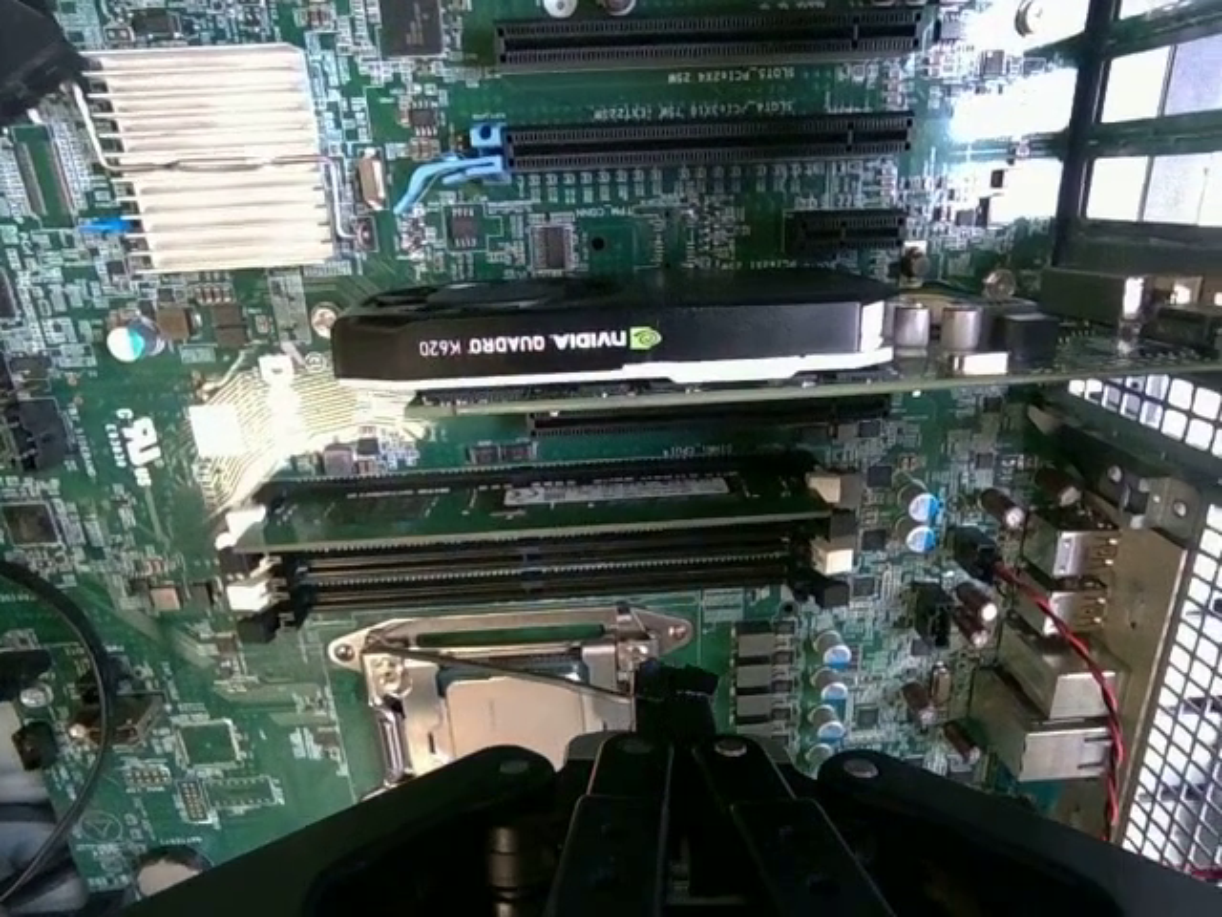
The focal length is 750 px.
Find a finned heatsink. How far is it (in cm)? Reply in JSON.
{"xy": [205, 128], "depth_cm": 15.5}
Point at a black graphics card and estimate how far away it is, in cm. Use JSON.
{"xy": [669, 325], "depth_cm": 11.3}
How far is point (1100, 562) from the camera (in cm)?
19.6
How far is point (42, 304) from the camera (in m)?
0.174
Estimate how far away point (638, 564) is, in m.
0.206
